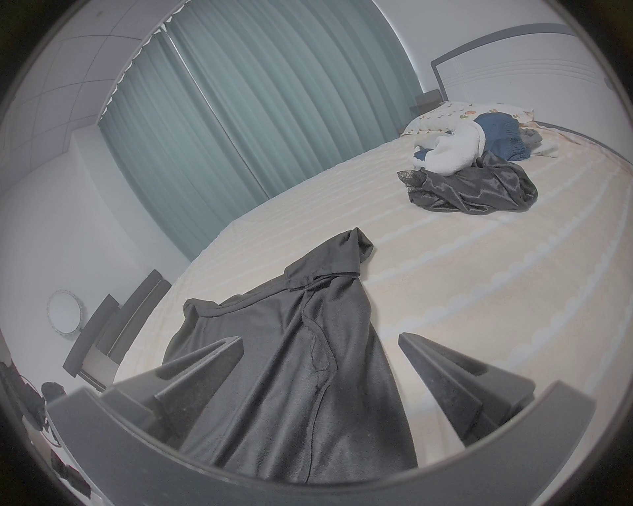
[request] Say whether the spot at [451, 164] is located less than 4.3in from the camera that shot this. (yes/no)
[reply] No
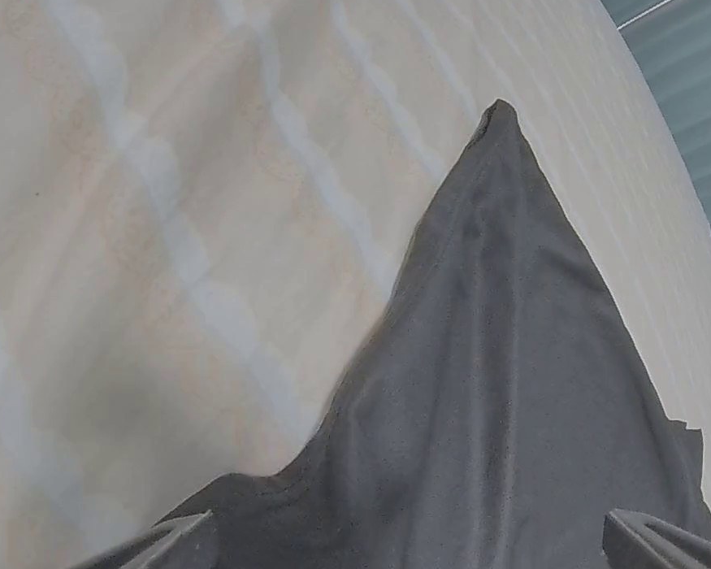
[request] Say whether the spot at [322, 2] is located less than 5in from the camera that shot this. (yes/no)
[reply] No
